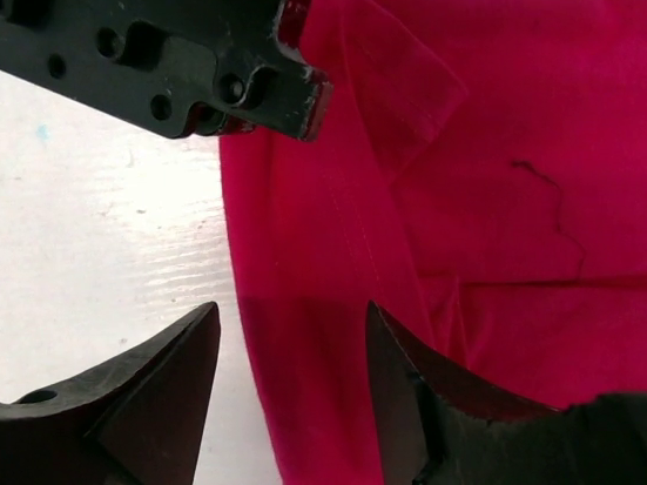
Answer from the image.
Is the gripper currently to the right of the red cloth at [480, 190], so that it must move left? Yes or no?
No.

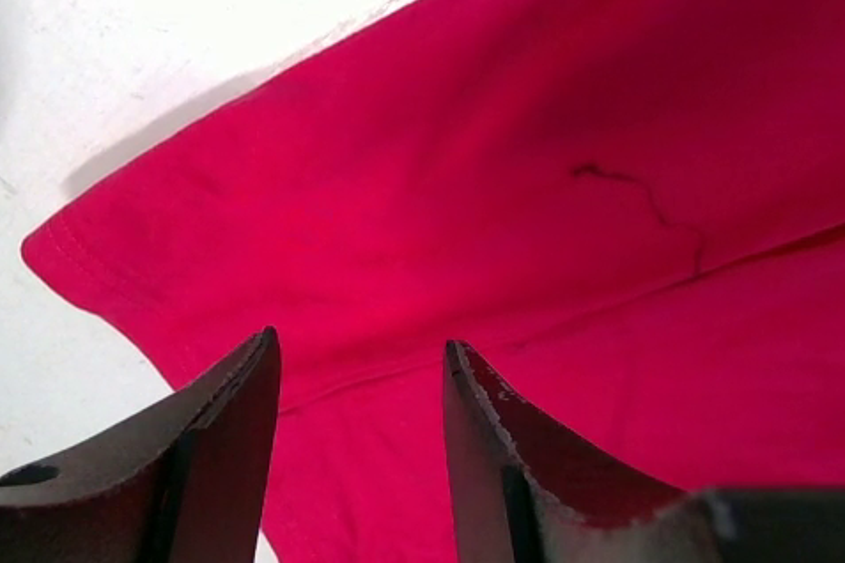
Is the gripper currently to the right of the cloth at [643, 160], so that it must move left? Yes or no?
No.

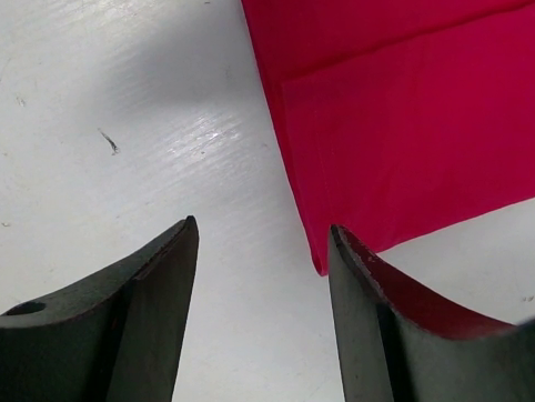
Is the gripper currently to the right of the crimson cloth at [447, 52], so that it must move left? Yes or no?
No.

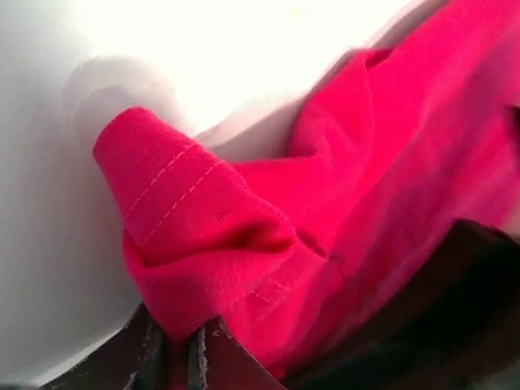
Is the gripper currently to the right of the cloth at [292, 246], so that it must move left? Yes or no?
No.

